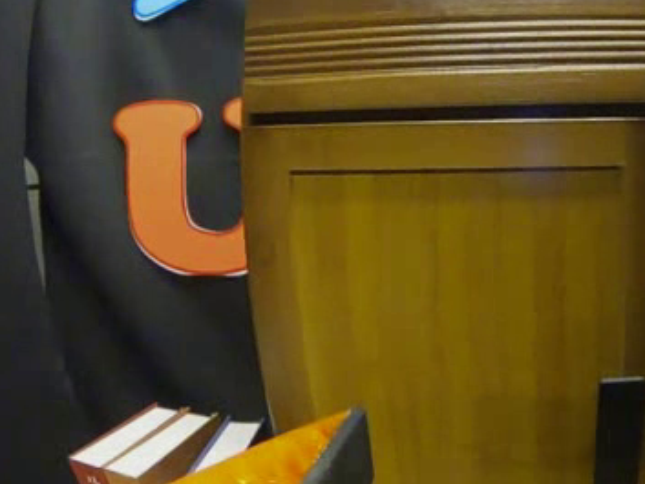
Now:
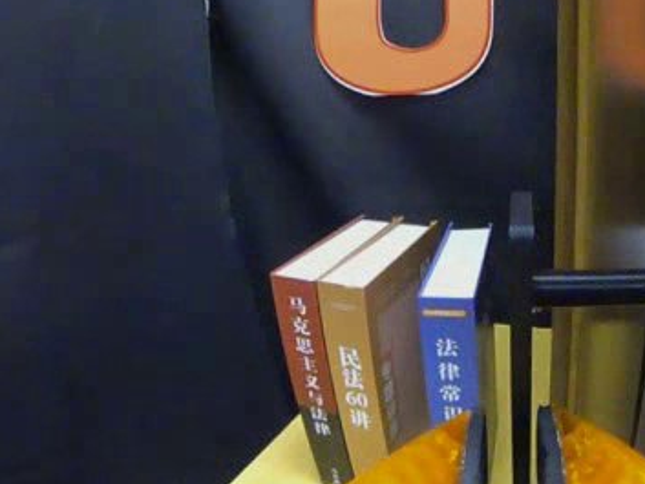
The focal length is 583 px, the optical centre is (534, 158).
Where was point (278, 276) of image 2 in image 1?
[76, 459]
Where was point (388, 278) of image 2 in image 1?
[163, 468]
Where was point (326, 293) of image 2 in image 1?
[111, 478]
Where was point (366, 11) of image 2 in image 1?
[173, 193]
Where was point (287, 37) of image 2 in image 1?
[106, 215]
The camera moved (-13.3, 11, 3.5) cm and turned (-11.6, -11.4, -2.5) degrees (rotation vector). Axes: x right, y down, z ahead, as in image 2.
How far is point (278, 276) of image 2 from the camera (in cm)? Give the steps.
In image 1: (76, 459)
Lens distortion: too large to triangulate
Depth ≈ 37.9 cm
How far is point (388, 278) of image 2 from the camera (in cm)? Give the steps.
In image 1: (163, 468)
Lens distortion: too large to triangulate
Depth ≈ 40.5 cm
